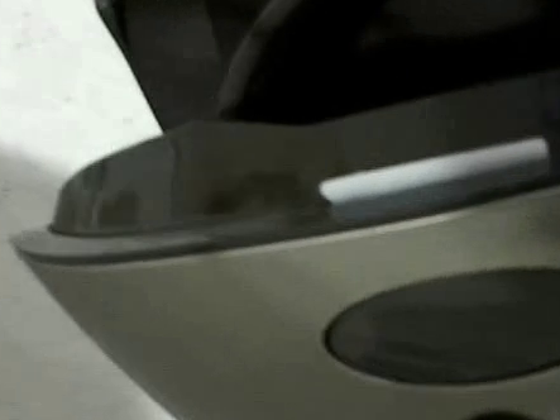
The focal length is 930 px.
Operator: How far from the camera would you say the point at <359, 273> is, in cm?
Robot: ~15.7 cm
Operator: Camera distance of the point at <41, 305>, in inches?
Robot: ~24.1 in
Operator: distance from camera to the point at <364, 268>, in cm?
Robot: ~15.6 cm
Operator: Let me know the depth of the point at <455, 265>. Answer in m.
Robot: ~0.152 m
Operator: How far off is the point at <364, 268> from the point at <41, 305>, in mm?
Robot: ~486 mm
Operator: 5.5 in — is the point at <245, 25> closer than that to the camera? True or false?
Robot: false
